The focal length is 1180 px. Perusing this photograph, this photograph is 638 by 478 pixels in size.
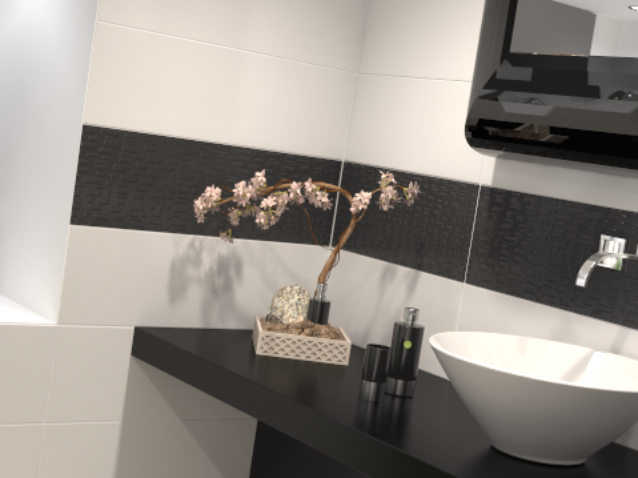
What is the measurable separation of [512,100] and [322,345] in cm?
90

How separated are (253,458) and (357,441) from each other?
1234 millimetres

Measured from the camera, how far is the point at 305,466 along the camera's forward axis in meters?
3.52

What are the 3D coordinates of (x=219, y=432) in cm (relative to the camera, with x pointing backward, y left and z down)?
(-367, 31, 60)

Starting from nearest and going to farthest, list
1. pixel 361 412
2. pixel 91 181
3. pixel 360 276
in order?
pixel 361 412
pixel 91 181
pixel 360 276

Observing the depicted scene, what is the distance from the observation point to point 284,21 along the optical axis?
3.57 metres

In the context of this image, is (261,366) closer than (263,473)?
Yes

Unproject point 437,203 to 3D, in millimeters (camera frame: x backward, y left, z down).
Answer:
(-3405, -344, -104)

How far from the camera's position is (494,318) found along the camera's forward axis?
10.4ft

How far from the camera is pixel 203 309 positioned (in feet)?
11.7

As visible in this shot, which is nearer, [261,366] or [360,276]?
[261,366]

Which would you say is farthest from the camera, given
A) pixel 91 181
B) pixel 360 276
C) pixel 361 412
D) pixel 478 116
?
pixel 360 276

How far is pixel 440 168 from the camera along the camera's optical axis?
3.41 metres

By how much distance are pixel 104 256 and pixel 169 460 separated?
26.6 inches

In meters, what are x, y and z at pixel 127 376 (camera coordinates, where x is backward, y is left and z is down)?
(-3.45, 0.56, 0.40)

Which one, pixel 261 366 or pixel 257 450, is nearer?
pixel 261 366

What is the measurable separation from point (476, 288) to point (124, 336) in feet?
3.35

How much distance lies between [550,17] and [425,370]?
1.14m

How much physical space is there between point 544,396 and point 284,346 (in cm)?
110

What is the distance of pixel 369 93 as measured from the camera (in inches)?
146

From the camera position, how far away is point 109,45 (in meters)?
3.27

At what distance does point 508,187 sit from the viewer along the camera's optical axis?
3179 millimetres

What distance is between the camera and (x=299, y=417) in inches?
108
